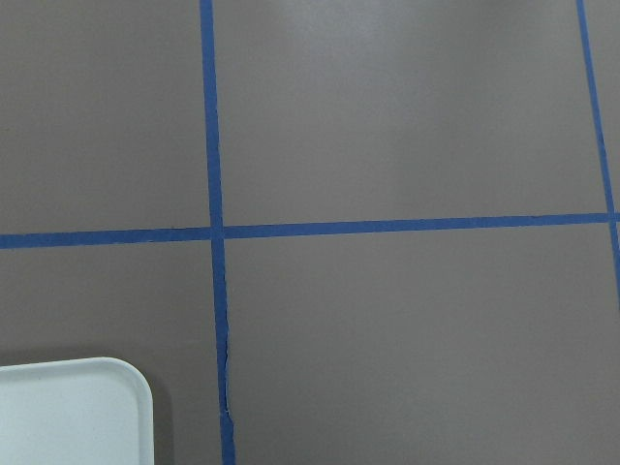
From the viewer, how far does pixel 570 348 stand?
1.418 feet

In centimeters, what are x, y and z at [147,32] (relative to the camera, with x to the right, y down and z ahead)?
(-12.7, -15.8, 35.1)

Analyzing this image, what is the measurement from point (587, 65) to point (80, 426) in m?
0.575

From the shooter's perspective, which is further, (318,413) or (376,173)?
(376,173)

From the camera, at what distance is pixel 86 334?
0.318m

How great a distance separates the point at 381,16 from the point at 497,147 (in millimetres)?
164

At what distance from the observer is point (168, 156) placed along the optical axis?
1.135 feet

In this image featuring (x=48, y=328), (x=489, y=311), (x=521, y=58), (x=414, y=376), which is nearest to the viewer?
(x=48, y=328)

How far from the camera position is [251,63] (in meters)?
0.372

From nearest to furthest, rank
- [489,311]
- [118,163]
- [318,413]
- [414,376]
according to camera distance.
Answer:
[118,163] < [318,413] < [414,376] < [489,311]

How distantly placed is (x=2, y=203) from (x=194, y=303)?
0.149 meters

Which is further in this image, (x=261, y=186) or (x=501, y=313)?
(x=501, y=313)

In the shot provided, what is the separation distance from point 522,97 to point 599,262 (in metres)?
0.183

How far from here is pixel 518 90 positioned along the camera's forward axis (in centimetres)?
44.7

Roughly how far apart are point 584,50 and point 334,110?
0.299m

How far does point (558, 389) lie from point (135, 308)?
1.263ft

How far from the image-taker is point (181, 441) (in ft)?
1.076

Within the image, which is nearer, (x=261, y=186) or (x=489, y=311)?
(x=261, y=186)

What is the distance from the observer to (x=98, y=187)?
13.00 inches

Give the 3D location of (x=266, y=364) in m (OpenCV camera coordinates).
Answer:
(-0.034, 0.101, 0.351)

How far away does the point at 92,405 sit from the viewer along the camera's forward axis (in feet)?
1.028

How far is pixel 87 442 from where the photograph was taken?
31.0cm

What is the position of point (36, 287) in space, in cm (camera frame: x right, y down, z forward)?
(-19.1, 3.6, 31.3)
